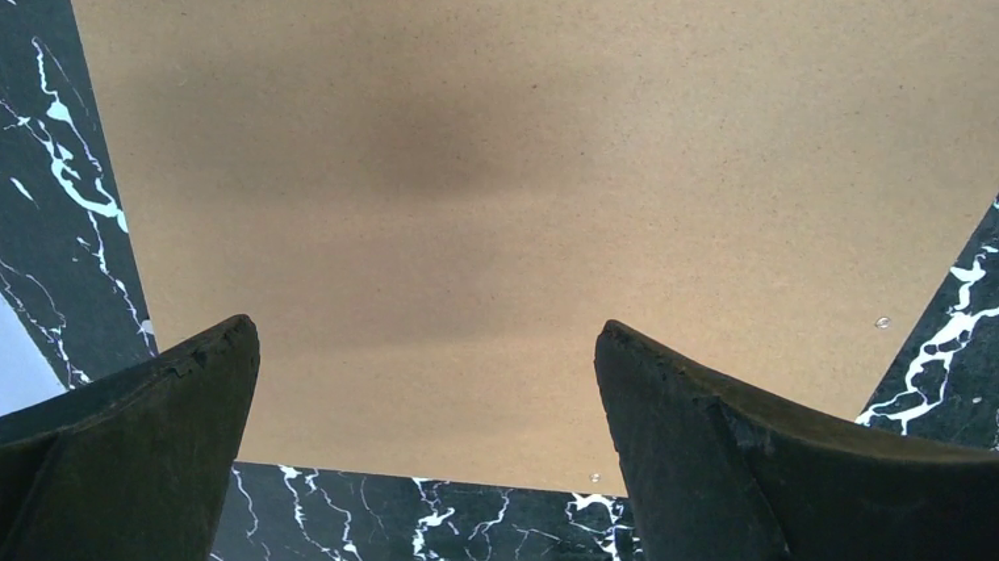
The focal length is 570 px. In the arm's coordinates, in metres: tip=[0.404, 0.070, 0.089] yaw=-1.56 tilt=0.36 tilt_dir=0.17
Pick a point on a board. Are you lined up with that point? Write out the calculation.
Board: pixel (479, 175)
Going straight down, the gripper lands at: (438, 219)
Error right in the image ≈ 0.013 m
Error up in the image ≈ 0.018 m
Image right, in the arm's axes = (cos(yaw), sin(yaw)) = (cos(-1.56), sin(-1.56)) = (0.011, -1.000)
Image up, in the arm's axes = (-sin(yaw), cos(yaw)) = (1.000, 0.011)
Move = error right × image right + error up × image up = 0.013 × (0.011, -1.000) + 0.018 × (1.000, 0.011) = (0.018, -0.013) m
New position = tip + move = (0.404, 0.070) + (0.018, -0.013) = (0.422, 0.057) m
Distance to move = √(0.018² + (-0.013)²) = 0.022 m
Lined up (within 0.02 m)? 0.022 ≥ 0.02, so no
